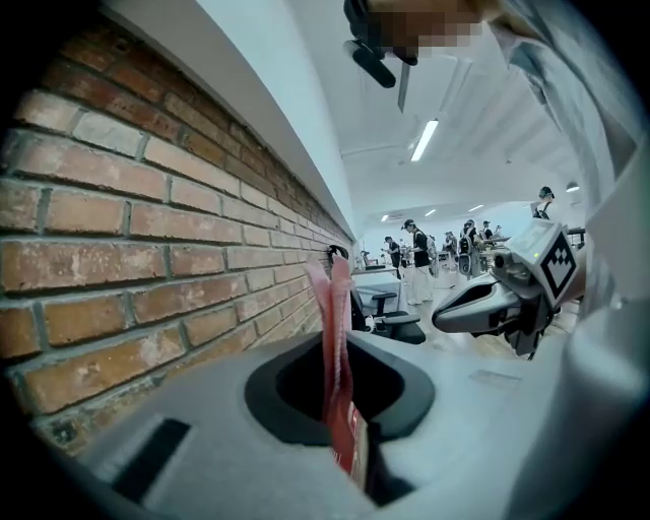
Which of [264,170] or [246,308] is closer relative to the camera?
[246,308]

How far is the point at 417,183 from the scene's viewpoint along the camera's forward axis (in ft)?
10.617

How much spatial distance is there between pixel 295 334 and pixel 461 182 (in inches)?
189.43

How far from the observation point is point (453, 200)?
124.95 inches

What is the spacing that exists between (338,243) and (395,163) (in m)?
2.698

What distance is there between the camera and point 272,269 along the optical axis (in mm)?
456

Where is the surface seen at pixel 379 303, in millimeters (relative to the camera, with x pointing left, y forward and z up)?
(-513, 1466, -455)

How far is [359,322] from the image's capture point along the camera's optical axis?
3.427 ft

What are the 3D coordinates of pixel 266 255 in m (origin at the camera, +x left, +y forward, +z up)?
(0.183, 0.436, 0.008)

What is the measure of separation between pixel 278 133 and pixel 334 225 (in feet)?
4.268

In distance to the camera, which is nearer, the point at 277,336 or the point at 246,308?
the point at 246,308

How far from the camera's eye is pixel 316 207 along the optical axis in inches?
40.74

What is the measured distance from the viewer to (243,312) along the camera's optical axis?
0.314 metres

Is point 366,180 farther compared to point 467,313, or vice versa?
point 366,180

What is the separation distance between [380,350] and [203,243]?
0.319 meters

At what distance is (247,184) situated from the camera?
371 millimetres

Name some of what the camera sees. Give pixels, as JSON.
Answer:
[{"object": "cloth", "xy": [337, 334]}]

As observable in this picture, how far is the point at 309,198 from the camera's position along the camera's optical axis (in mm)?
897
